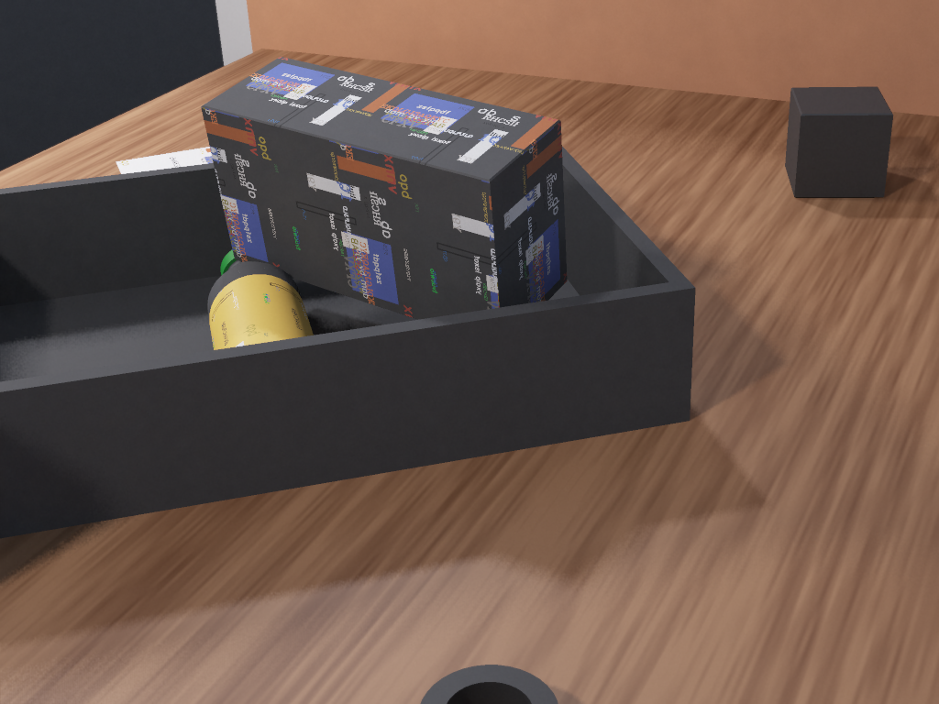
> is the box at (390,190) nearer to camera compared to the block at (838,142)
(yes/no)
yes
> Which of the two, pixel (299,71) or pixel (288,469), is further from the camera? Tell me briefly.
pixel (299,71)
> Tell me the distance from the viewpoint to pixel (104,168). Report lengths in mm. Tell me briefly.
1036 millimetres.
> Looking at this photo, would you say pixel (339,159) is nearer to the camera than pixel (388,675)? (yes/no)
no
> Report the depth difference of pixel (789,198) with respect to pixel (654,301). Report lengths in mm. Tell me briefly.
It's 291 millimetres farther away.
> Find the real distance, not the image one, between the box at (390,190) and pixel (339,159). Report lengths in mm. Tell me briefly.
About 32 millimetres.
